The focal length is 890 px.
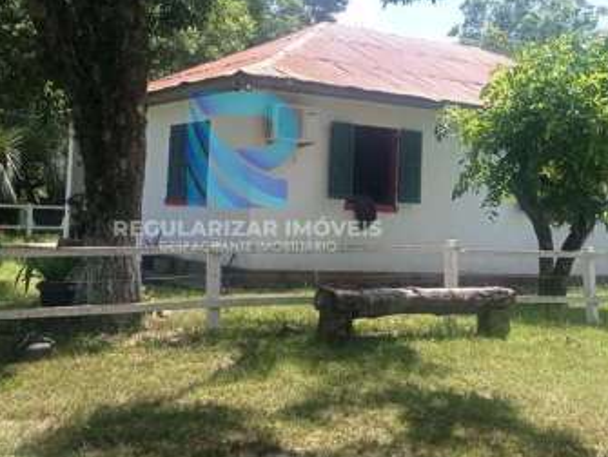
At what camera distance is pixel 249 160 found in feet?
40.4

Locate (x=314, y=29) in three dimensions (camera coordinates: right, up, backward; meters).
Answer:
(0.19, 3.56, -15.74)

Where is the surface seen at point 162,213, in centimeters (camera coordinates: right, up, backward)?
(-229, 25, -1424)

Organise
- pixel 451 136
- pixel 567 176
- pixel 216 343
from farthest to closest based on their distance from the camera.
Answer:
pixel 451 136, pixel 567 176, pixel 216 343

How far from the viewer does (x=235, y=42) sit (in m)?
22.5

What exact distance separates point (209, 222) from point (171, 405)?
7.07 m

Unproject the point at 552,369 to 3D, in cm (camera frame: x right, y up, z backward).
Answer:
(204, -115, -756)

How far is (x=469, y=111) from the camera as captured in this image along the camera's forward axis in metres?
12.2

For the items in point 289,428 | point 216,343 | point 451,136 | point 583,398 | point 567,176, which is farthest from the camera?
point 451,136

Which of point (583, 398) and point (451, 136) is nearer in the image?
point (583, 398)

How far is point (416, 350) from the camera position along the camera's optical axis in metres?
7.94

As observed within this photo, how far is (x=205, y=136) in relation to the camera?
12.8m

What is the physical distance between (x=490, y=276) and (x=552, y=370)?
666 centimetres

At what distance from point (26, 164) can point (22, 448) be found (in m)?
17.8

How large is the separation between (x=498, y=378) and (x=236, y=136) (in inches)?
250

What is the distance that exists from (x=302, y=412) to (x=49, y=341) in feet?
8.93

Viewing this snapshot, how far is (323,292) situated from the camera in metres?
8.01

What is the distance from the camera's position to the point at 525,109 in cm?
1106

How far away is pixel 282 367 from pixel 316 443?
1864 mm

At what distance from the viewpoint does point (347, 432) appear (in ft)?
18.0

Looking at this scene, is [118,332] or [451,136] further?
[451,136]

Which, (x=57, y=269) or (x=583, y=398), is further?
(x=57, y=269)

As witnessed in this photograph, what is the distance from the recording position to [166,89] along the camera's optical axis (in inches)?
509
